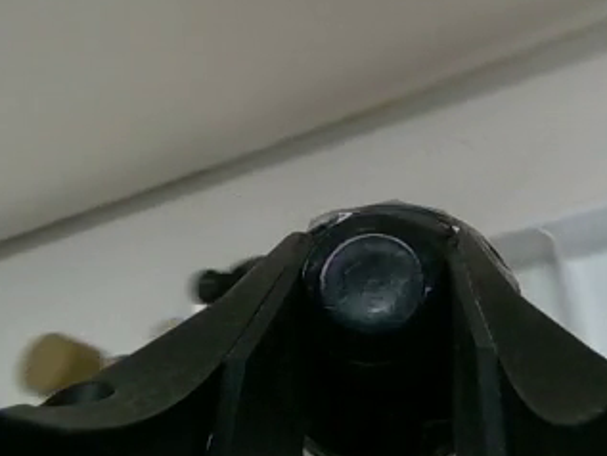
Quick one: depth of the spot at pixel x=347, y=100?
Looks like 55.8 cm.
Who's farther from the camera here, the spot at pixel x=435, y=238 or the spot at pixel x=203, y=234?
The spot at pixel x=203, y=234 is further away.
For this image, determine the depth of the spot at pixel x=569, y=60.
Around 48.7 cm.
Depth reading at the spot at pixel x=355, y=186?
52.2 cm or so.
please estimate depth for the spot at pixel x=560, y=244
Its depth is about 40.9 cm.
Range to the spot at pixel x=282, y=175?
Close to 56.0 cm.
